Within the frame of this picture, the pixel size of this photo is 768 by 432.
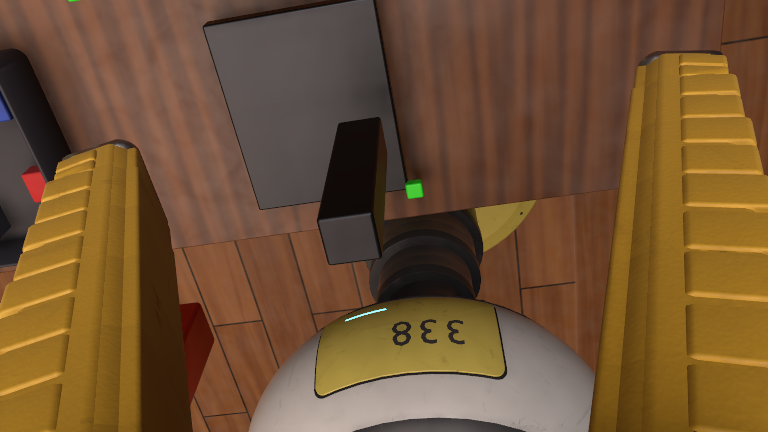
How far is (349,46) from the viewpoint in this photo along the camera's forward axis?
0.486 meters

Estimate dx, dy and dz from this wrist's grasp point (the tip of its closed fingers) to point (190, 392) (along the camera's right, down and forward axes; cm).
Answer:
(-8.2, 9.2, 10.6)

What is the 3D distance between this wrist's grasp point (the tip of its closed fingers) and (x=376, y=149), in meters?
0.232

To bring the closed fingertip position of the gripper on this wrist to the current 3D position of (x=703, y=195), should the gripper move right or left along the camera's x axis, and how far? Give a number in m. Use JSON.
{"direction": "right", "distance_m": 0.047}

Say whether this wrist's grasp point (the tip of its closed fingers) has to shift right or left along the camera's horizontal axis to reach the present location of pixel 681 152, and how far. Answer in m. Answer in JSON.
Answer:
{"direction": "right", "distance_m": 0.049}

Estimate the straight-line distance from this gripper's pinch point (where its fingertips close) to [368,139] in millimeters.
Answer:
247

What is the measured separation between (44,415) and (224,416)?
1.883 metres

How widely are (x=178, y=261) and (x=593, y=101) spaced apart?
1251 mm

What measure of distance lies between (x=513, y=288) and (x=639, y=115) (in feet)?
4.893

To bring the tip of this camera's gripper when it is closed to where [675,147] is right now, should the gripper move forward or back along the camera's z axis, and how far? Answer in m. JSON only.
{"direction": "back", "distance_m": 0.057}

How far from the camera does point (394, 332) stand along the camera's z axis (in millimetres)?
500

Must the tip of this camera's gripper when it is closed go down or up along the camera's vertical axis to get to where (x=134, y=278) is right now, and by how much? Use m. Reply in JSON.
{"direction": "down", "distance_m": 0.028}

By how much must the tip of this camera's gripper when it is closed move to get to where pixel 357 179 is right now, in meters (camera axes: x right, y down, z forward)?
(-0.015, -0.003, 0.200)

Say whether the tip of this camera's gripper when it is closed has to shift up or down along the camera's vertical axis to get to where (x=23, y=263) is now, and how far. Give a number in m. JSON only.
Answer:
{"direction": "down", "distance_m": 0.026}

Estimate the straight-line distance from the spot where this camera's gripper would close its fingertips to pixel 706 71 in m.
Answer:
0.075

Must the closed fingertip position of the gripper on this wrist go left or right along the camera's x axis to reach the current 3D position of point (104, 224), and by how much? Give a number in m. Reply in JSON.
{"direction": "left", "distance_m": 0.054}

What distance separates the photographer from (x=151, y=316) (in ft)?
0.356

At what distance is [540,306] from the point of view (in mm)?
1609

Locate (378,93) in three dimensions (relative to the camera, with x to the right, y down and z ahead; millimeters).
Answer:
(-4, -95, 504)

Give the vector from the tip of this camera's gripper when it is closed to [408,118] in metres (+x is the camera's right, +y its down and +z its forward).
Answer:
(0.020, -0.063, 0.370)
